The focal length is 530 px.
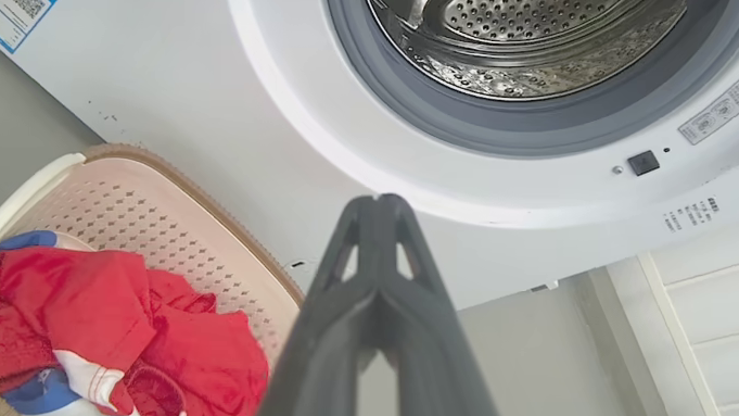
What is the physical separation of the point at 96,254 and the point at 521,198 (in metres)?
0.409

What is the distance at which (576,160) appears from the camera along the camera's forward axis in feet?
1.662

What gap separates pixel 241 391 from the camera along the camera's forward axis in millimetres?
503

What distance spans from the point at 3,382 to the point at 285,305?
0.243m

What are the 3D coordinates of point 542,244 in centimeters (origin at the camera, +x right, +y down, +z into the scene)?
(18.3, 3.9, 56.0)

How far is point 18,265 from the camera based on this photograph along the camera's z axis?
0.445 meters

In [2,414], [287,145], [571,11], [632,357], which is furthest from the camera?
[632,357]

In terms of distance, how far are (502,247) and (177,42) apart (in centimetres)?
38.5

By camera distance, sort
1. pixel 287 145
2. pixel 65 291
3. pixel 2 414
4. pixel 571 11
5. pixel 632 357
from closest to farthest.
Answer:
pixel 2 414
pixel 65 291
pixel 287 145
pixel 571 11
pixel 632 357

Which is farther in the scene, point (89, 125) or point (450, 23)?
point (450, 23)

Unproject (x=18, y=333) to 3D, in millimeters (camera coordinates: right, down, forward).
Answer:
(-266, 96, 409)

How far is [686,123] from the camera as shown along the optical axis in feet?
1.503

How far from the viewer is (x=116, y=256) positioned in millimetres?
474

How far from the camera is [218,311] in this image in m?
0.585

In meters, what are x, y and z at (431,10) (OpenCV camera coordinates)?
(0.099, -0.316, 0.831)

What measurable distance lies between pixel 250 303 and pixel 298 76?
9.62 inches

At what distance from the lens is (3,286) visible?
17.15 inches

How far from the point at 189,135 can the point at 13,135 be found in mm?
174

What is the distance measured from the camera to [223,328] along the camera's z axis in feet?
1.689

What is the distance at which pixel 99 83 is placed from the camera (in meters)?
0.531

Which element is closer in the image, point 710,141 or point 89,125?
point 710,141

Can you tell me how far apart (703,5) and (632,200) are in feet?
0.621

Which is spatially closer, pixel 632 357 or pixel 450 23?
pixel 450 23
